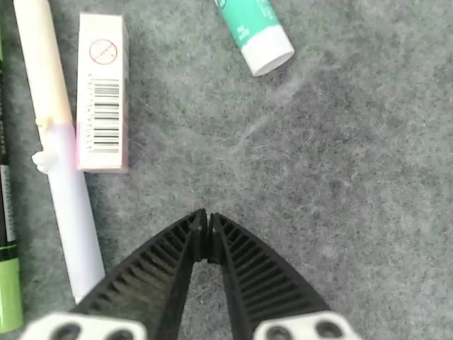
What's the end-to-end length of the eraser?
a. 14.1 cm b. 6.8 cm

b

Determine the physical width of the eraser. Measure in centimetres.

2.0 cm.

